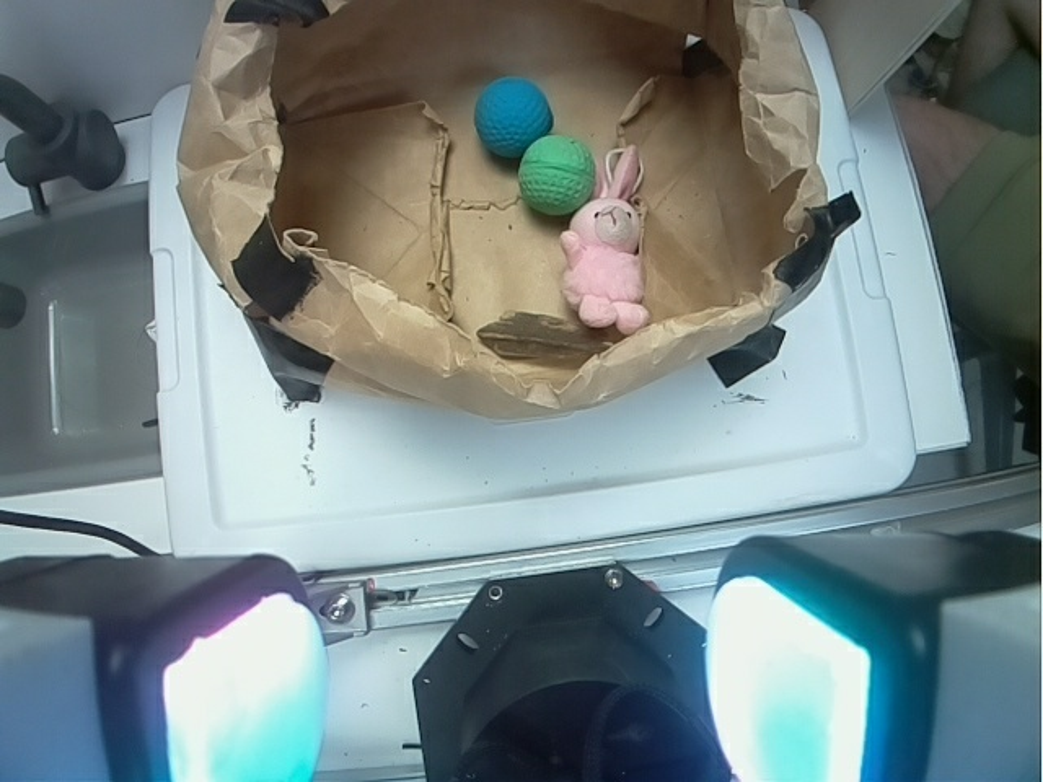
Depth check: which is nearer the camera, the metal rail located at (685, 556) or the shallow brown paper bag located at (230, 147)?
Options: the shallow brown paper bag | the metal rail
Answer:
the shallow brown paper bag
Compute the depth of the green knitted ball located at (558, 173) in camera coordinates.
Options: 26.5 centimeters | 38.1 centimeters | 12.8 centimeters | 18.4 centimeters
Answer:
26.5 centimeters
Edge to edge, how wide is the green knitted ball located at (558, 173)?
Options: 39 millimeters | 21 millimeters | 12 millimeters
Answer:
39 millimeters
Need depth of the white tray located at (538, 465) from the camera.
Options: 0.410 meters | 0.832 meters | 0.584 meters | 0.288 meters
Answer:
0.288 meters
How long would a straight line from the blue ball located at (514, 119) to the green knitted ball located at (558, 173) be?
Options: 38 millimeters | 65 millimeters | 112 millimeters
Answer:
38 millimeters
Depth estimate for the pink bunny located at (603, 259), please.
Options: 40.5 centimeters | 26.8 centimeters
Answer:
26.8 centimeters
